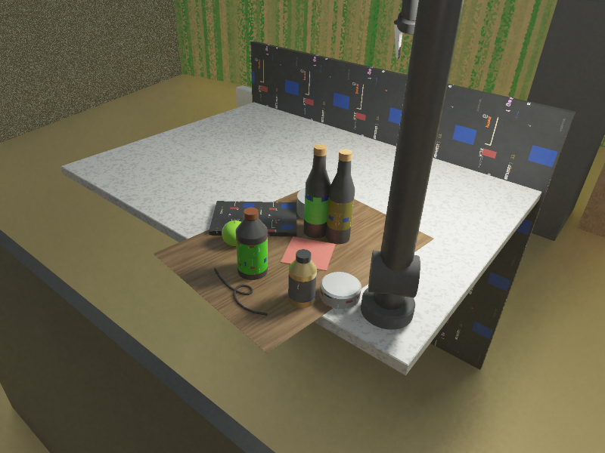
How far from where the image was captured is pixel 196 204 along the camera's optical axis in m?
1.263

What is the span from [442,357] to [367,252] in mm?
996

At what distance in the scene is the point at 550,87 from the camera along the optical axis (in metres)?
2.317

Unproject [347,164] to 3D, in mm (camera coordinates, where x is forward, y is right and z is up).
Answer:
(1031, 100, 137)

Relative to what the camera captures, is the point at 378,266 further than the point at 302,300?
No

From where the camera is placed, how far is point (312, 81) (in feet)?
5.790

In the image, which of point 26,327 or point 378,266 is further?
point 26,327

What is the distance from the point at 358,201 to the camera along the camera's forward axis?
4.289ft

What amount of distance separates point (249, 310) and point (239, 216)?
343mm

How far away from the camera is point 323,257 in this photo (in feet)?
3.542

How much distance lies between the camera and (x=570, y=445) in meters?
1.573

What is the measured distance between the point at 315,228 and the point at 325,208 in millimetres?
57

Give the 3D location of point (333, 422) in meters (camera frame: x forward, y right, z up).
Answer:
(1.615, 0.107, -0.685)

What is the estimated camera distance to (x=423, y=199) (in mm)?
784

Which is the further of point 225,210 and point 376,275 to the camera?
point 225,210

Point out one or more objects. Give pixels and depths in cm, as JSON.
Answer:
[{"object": "can", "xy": [339, 290], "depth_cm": 93.4}, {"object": "tile", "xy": [314, 246], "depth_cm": 111.4}, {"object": "bottle", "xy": [341, 201], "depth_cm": 106.4}]

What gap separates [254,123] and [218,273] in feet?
3.049

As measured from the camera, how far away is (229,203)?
1.250 metres
